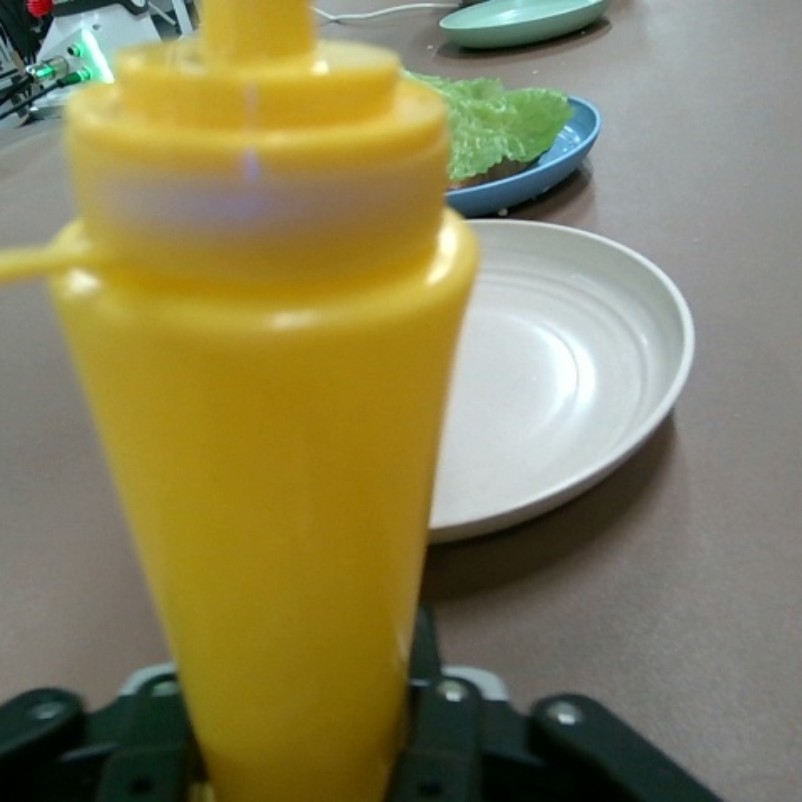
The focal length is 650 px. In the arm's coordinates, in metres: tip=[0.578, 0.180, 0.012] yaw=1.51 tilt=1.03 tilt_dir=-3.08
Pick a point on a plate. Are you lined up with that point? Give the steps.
Plate: pixel (552, 161)
Going straight down, the gripper lands at: (344, 672)
Offset right in the picture ≈ 0.118 m
Offset up in the picture ≈ 0.268 m
Picture right, in the arm's axes = (cos(yaw), sin(yaw)) = (cos(1.51), sin(1.51)) = (0.061, 0.998)
Picture up, in the arm's axes = (-sin(yaw), cos(yaw)) = (-0.998, 0.061)
Move = offset right × picture right + offset up × picture up = 0.118 × (0.061, 0.998) + 0.268 × (-0.998, 0.061) = (-0.260, 0.134) m
New position = tip + move = (0.578, 0.180) + (-0.260, 0.134) = (0.318, 0.314) m
Length of the move = √((-0.260)² + 0.134²) = 0.292 m
Lined up (within 0.02 m)? 0.292 ≥ 0.02, so no
